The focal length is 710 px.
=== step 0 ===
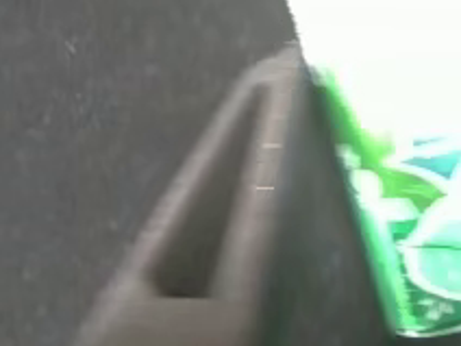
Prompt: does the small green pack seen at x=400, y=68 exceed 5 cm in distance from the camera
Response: Yes.

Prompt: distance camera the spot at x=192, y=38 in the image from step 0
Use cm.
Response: 12.4

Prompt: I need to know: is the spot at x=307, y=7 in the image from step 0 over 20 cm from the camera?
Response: No.

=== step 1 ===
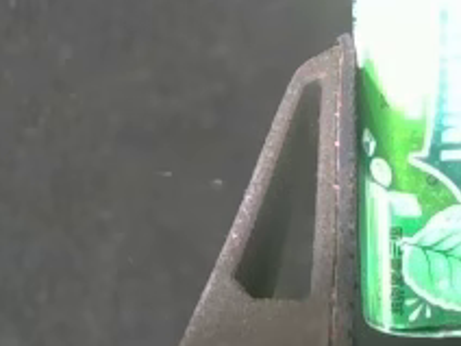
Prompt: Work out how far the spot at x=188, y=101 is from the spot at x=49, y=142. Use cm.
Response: 2.8

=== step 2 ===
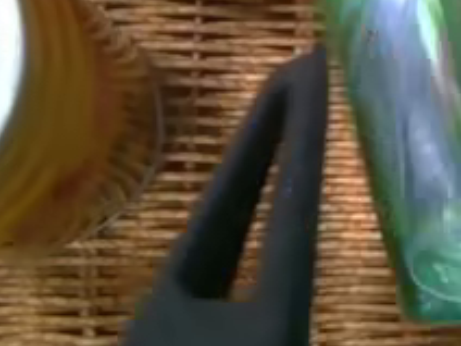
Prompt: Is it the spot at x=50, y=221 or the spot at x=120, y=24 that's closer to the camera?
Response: spot at x=50, y=221

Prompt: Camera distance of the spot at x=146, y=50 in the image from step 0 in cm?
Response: 12.6

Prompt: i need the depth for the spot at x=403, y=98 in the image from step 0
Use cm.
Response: 10.4

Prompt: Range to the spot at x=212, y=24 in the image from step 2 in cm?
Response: 20.9

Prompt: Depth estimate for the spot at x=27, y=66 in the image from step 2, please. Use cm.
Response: 11.5

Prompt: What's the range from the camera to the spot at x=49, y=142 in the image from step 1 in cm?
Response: 14.7

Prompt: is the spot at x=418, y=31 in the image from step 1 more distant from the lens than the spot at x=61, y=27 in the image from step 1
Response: No.

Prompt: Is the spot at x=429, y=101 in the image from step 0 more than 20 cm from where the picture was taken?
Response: No.

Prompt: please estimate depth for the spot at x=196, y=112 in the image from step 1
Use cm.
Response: 14.0

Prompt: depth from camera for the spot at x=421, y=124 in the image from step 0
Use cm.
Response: 10.5

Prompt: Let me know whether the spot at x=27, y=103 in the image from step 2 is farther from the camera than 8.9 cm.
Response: Yes.

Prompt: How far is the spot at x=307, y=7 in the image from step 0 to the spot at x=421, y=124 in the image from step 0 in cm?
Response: 2.5

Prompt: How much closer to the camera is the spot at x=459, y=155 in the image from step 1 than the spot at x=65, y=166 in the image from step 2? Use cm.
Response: 3.4

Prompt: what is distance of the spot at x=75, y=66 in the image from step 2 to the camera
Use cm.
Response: 13.0

